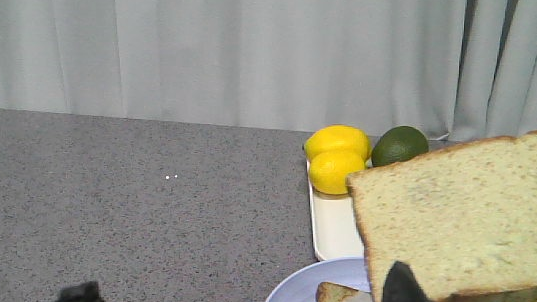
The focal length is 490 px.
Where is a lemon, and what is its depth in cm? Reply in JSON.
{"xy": [330, 168], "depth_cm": 59.5}
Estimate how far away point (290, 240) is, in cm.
54.2
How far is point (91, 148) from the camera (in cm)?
70.0
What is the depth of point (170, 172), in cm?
65.6
